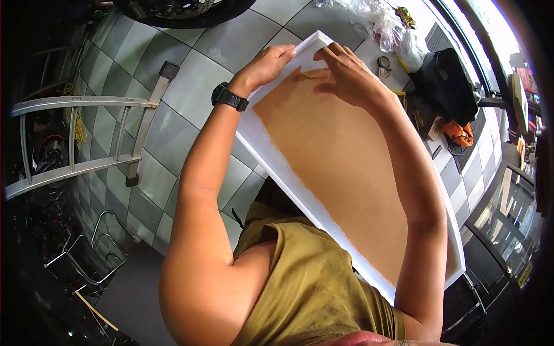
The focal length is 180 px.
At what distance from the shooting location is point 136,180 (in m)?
0.851

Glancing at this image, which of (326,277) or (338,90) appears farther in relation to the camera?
(338,90)

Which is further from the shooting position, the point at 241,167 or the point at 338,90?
the point at 241,167

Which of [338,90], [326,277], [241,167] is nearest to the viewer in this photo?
[326,277]

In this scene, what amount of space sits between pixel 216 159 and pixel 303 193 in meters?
0.203

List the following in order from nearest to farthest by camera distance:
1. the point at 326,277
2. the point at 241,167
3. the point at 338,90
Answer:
the point at 326,277, the point at 338,90, the point at 241,167

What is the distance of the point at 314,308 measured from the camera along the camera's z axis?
0.153 meters

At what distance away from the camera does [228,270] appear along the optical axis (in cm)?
16.7

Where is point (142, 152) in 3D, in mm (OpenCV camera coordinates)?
(-766, -108, 782)

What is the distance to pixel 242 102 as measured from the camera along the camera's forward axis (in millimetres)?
296

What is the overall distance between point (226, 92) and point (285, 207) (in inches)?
11.04

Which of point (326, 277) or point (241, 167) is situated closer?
point (326, 277)

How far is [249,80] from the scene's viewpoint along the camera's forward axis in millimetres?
275

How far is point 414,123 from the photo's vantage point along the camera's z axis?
0.685 meters

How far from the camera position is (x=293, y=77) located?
0.354m

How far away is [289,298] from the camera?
0.157 meters

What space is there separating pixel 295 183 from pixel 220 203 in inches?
24.64

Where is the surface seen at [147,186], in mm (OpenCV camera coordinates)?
(-807, 91, 879)

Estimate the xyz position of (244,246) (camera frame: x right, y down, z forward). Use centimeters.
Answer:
(-7.5, 16.4, 36.1)

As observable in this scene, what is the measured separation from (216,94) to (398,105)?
12.03 inches

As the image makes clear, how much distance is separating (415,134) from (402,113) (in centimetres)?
4.0

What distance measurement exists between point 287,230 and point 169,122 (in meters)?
0.800

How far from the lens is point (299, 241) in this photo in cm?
25.7
